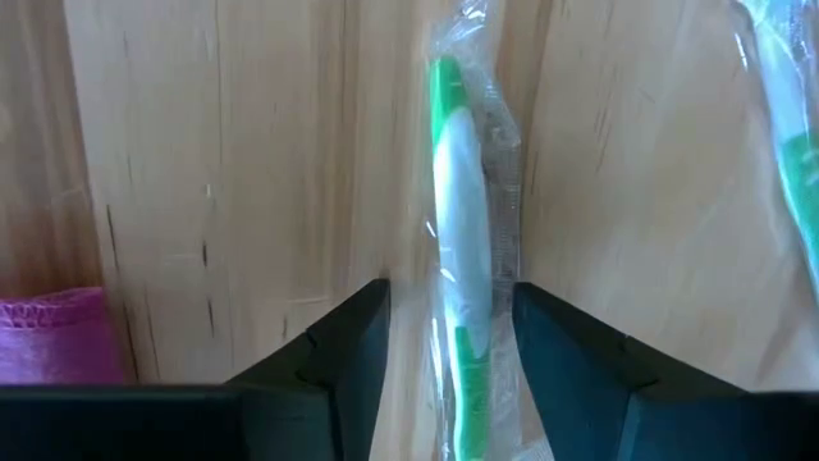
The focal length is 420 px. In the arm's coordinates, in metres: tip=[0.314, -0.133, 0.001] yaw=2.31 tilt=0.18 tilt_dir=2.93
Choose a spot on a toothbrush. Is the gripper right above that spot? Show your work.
Toothbrush: pixel (462, 211)
Spot straight below the gripper: (450, 306)
Gap right in the picture ≈ -0.001 m
Gap up in the picture ≈ 0.028 m
Picture right, in the arm's axes = (cos(yaw), sin(yaw)) = (cos(2.31), sin(2.31)) = (-0.674, 0.739)
Picture up, in the arm's axes = (-sin(yaw), cos(yaw)) = (-0.739, -0.674)
Move = gap right × picture right + gap up × picture up = -0.001 × (-0.674, 0.739) + 0.028 × (-0.739, -0.674) = (-0.020, -0.020) m
Goal = tip + move = (0.314, -0.133) + (-0.020, -0.020) = (0.294, -0.153) m
Distance to move = √((-0.020)² + (-0.020)²) = 0.028 m
Lined up (within 0.02 m)? 0.028 ≥ 0.02, so no
